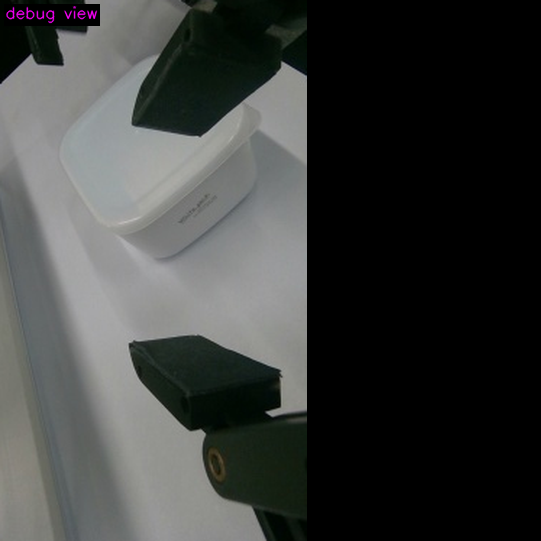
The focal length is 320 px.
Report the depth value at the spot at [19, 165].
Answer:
0.380 meters.
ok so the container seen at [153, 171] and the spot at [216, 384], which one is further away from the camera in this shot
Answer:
The container seen at [153, 171].
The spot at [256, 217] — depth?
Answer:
0.214 meters.
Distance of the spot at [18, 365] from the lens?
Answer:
0.250 meters.
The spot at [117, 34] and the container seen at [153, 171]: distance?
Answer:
0.319 meters.
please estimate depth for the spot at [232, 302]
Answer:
0.202 meters.
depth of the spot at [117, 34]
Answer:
0.386 meters.
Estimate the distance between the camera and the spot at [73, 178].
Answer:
0.216 meters.
